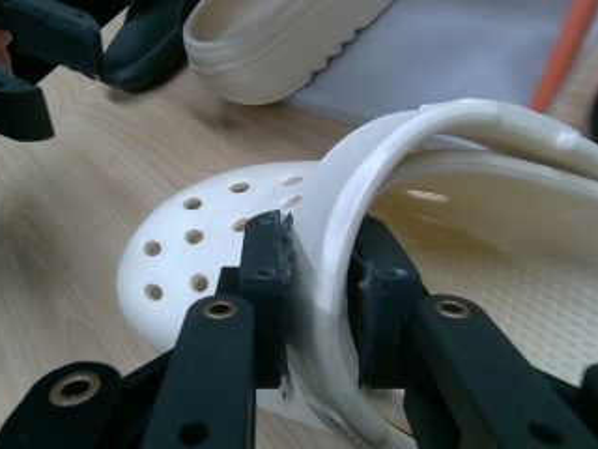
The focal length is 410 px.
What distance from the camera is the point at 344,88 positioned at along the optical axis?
26.4 centimetres

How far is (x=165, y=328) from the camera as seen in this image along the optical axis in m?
0.129

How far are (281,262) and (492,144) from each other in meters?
0.058

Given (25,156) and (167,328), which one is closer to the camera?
(167,328)

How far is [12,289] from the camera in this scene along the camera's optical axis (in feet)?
0.930

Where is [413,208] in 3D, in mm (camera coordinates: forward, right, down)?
(152, 42, -6)

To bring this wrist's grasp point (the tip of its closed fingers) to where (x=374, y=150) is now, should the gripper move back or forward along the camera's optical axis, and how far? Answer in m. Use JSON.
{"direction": "back", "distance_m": 0.029}

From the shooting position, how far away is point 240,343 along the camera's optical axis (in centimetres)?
6.1

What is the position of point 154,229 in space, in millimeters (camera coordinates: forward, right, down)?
(162, -59, 2)

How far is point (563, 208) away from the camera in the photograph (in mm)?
112

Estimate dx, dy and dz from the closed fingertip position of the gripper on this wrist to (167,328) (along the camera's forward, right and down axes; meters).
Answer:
(0.015, -0.045, 0.027)

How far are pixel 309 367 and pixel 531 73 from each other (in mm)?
213

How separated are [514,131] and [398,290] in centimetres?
4.6

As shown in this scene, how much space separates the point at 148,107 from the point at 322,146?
0.585 ft

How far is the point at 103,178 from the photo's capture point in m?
0.313

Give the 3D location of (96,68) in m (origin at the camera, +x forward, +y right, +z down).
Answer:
(0.161, -0.083, -0.064)

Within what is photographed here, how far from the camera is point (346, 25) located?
0.269 m

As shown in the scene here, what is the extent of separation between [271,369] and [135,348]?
0.581 feet

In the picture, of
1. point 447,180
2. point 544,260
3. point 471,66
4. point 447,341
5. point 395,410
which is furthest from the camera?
point 471,66

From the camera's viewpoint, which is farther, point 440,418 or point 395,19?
point 395,19

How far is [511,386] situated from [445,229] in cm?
10.7

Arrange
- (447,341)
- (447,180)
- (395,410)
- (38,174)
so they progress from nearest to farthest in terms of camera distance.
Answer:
(447,341) < (395,410) < (447,180) < (38,174)

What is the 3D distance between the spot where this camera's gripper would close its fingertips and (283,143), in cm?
16.8

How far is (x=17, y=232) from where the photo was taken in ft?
1.035

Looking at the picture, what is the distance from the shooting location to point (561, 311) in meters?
0.141

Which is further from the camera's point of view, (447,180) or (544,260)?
(544,260)

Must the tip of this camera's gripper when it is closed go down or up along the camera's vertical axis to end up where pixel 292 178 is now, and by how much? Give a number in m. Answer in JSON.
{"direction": "up", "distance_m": 0.025}
